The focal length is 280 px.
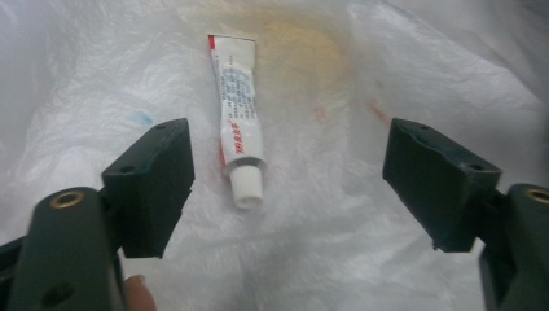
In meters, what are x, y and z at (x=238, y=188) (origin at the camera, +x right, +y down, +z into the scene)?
(-0.017, 0.015, 0.132)

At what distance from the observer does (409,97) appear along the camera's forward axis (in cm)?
21.3

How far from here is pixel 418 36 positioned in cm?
26.2

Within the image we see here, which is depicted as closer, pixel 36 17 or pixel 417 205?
pixel 417 205

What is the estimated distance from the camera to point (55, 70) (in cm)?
15.7

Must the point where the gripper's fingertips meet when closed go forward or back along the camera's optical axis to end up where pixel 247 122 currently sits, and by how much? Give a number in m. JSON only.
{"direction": "forward", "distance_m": 0.041}

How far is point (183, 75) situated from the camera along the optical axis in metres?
0.175

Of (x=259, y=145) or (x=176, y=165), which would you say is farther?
(x=259, y=145)

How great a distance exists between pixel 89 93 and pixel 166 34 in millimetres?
68

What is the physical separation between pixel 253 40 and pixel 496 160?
192 millimetres

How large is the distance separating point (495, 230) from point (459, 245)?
0.039 feet

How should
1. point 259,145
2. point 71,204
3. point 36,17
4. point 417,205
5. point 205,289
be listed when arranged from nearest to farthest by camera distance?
point 71,204
point 417,205
point 205,289
point 259,145
point 36,17

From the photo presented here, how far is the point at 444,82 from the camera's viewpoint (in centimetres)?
23.2

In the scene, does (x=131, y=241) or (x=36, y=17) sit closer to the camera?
(x=131, y=241)

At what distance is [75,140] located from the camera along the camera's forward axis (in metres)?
0.139

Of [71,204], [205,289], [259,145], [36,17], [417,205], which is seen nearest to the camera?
[71,204]

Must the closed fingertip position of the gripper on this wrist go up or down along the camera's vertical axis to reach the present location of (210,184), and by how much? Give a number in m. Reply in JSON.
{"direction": "down", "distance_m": 0.019}

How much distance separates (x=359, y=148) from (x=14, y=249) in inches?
6.28

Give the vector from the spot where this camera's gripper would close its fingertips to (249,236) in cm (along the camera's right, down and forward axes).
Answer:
(-1.7, 4.2, 2.4)

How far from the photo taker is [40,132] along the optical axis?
0.137m

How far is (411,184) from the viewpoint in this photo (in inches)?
3.73

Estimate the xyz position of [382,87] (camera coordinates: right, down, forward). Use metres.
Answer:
(0.081, -0.052, 0.212)

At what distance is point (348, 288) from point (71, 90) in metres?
0.176

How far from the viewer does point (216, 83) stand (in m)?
0.170

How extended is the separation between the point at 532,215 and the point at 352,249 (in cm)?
8.4

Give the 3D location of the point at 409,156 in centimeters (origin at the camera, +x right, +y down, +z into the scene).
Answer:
(4.5, 0.0, 9.5)

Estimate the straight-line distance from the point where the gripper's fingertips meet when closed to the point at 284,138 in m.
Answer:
0.059
